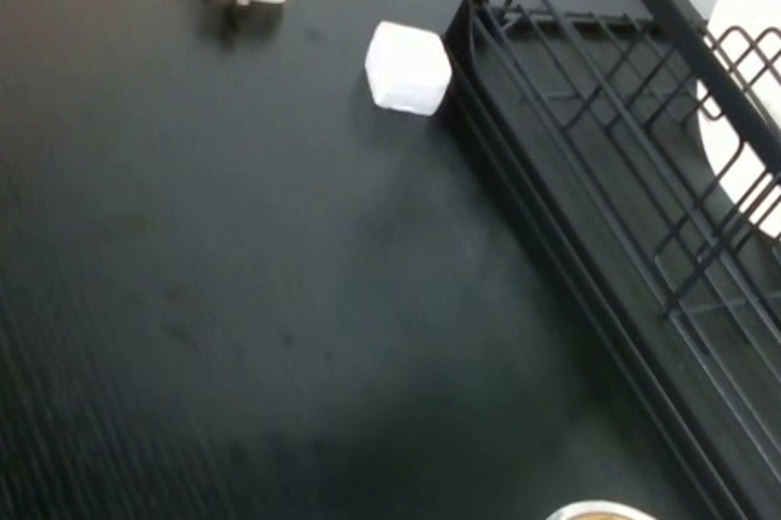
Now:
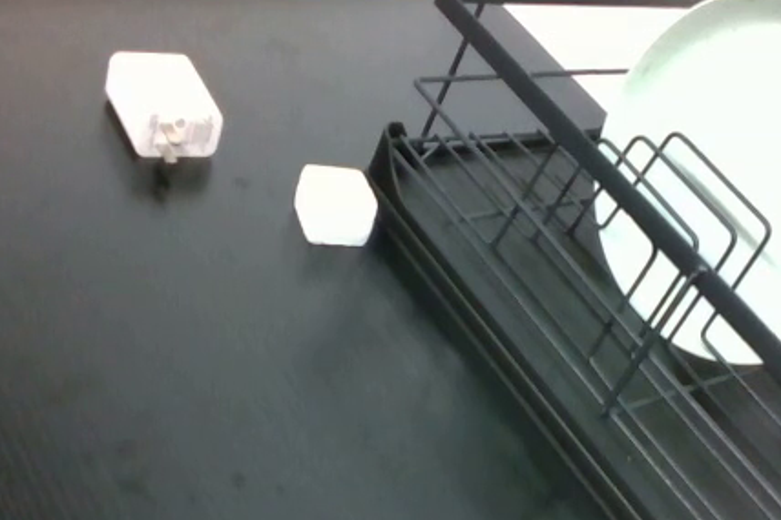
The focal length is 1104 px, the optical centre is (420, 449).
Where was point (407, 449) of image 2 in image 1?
[459, 329]
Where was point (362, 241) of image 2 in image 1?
[431, 110]
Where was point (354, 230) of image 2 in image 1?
[425, 98]
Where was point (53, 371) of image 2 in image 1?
[108, 206]
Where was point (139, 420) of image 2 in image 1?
[191, 267]
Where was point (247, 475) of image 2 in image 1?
[295, 335]
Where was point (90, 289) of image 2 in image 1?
[150, 127]
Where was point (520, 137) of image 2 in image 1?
[606, 20]
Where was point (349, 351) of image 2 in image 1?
[408, 222]
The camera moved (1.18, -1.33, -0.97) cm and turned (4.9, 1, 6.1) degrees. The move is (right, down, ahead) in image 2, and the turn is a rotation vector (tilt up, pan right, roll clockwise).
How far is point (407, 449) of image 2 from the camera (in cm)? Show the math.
Same point in image 1: (459, 329)
Lens distortion: small
Without the rotation = (459, 329) rotated by (-4.9, -1, -6.1) degrees = (432, 421)
Disparity in y = 421 - 449 = -28 px
Pixels from centre = 421 - 449 = -28 px
Depth = (focal length * move down - pixels from centre * move ahead) / disparity = (1104 * (-1.33) - (-28) * (-0.97)) / (-28) = (-1468.32 - 27.16) / (-28) = -1495.48 / (-28) = 53.4 cm
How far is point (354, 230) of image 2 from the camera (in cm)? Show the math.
Same point in image 1: (425, 98)
Lens distortion: small
Without the rotation = (425, 98) rotated by (-4.9, -1, -6.1) degrees = (374, 202)
Disparity in y = 202 - 230 = -28 px
Pixels from centre = 202 - 449 = -247 px
Depth = (focal length * move down - pixels from centre * move ahead) / disparity = (1104 * (-1.33) - (-247) * (-0.97)) / (-28) = (-1468.32 - 239.59) / (-28) = -1707.91 / (-28) = 61.0 cm
